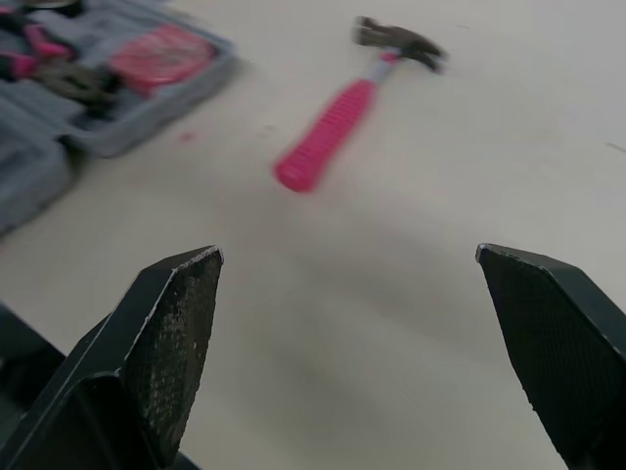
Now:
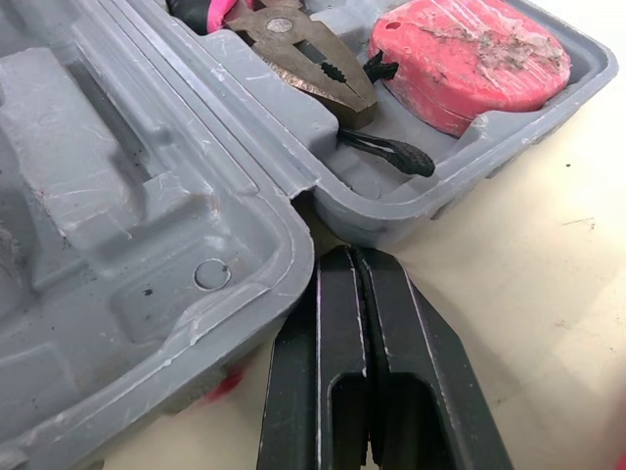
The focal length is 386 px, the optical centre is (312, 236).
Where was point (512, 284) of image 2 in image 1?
[251, 96]
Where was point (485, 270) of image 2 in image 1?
[240, 94]
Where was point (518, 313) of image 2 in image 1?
[253, 103]
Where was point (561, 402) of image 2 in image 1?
[268, 122]
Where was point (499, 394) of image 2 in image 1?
[245, 125]
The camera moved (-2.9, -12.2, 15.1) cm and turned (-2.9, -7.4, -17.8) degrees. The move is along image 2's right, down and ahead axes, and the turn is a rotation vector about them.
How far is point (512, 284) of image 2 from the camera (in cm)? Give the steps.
In image 1: (251, 96)
Lens distortion: small
With the camera's turn undone = (251, 96) rotated by (2.9, 7.4, 17.8) degrees = (349, 70)
Disparity in y = 70 − 284 = -214 px
Pixels from centre = 70 − 236 = -166 px
Depth = (focal length × move down − pixels from centre × move ahead) / disparity = (386 × (-12.2) − (-166) × 15.1) / (-214) = (-4709.2 − (-2506.6)) / (-214) = -2202.6 / (-214) = 10.3 cm
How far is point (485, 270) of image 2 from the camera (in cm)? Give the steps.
In image 1: (240, 94)
Lens distortion: small
With the camera's turn undone = (240, 94) rotated by (2.9, 7.4, 17.8) degrees = (339, 65)
Disparity in y = 65 − 270 = -205 px
Pixels from centre = 65 − 236 = -171 px
Depth = (focal length × move down − pixels from centre × move ahead) / disparity = (386 × (-12.2) − (-171) × 15.1) / (-205) = (-4709.2 − (-2582.1)) / (-205) = -2127.1 / (-205) = 10.4 cm
